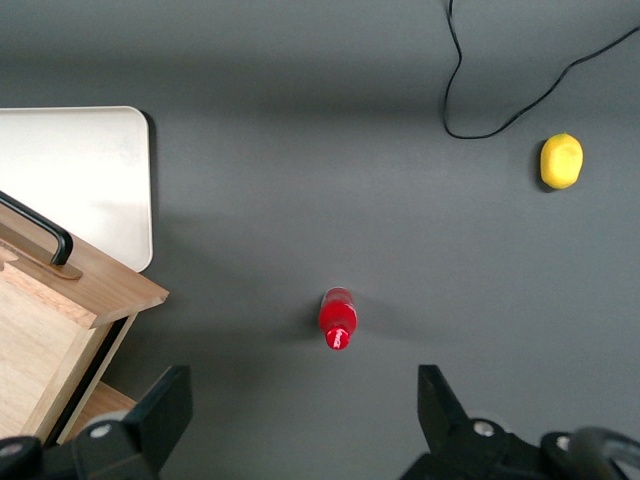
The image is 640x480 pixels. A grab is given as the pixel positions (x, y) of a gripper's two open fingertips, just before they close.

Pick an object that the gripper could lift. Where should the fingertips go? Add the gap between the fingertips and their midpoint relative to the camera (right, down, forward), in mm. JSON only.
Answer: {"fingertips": [[552, 191], [553, 133]], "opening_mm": 90, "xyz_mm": [358, -122, 601]}

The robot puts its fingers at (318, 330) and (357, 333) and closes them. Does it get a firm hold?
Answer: Yes

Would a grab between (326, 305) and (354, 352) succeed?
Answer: Yes

